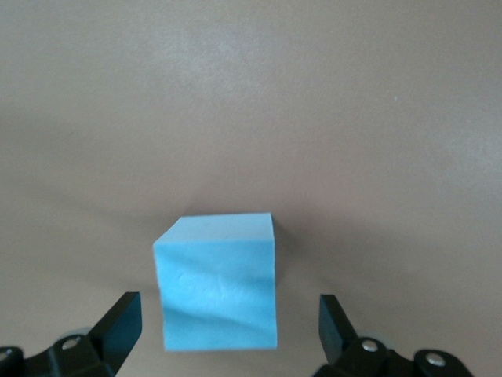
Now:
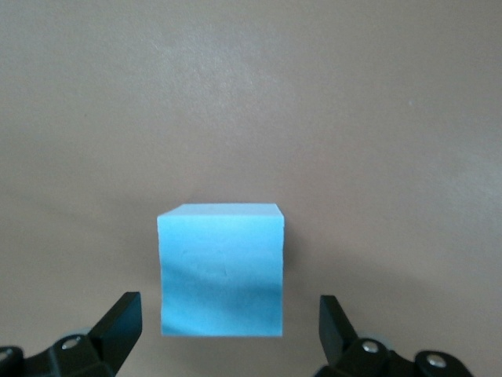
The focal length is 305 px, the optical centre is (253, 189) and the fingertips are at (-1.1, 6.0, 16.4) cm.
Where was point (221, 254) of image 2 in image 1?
[215, 276]
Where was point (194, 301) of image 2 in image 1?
[193, 320]
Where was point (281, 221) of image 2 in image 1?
[272, 244]
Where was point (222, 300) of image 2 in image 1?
[218, 318]
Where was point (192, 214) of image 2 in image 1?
[187, 239]
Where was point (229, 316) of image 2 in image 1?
[226, 333]
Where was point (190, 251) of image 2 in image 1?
[186, 274]
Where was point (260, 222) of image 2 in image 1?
[251, 245]
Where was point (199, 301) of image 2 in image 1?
[197, 320]
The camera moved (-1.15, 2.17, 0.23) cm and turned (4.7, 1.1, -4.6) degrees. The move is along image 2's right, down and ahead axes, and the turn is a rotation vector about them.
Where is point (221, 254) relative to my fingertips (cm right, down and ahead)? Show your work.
Match in image 1: (215, 276)
Lens distortion: small
With the camera's turn undone = (215, 276) rotated by (-4.7, -1.1, 4.6) degrees = (200, 300)
Shift in y = 300 - 254 = 46 px
Pixels from centre = 300 - 189 = 111 px
Depth = (focal length × move down - pixels from centre × move ahead) / shift = (305 × 2.17 - 111 × 0.23) / 46 = (661.85 - 25.53) / 46 = 636.32 / 46 = 13.8 cm
Right of the camera = (x - centre x) × depth / focal length = (221 - 253) × 13.8 / 305 = -1.4 cm
Down from the camera = (y - centre y) × depth / focal length = (254 - 189) × 13.8 / 305 = 2.9 cm
Offset = (right, down, depth) - fingertips = (-1.4, 2.9, 13.8) - (-1.1, 6.0, 16.4) = (-0.3, -3.1, -2.6) cm
Between the fingers? no
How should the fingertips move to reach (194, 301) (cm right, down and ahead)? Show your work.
Match in image 1: (193, 320)
Lens distortion: small
With the camera's turn undone = (193, 320) rotated by (-4.7, -1.1, 4.6) degrees = (173, 346)
Shift in y = 346 - 301 = 45 px
Pixels from centre = 346 - 189 = 157 px
Depth = (focal length × move down - pixels from centre × move ahead) / shift = (305 × 2.17 - 157 × 0.23) / 45 = (661.85 - 36.11) / 45 = 625.74 / 45 = 13.9 cm
Right of the camera = (x - centre x) × depth / focal length = (194 - 253) × 13.9 / 305 = -2.7 cm
Down from the camera = (y - centre y) × depth / focal length = (301 - 189) × 13.9 / 305 = 5.1 cm
Offset = (right, down, depth) - fingertips = (-2.7, 5.1, 13.9) - (-1.1, 6.0, 16.4) = (-1.6, -0.9, -2.5) cm
Between the fingers? maybe
